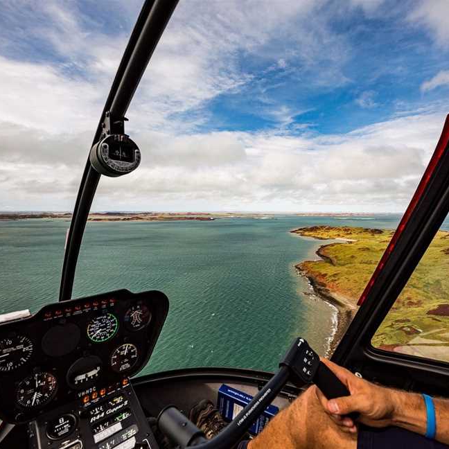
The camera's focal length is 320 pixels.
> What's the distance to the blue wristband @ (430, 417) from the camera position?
48.2 centimeters.
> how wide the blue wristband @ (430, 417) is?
1.1 centimeters.
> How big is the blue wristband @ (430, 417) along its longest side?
6.7 centimeters.
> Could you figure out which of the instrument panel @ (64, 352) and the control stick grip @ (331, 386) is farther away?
The instrument panel.
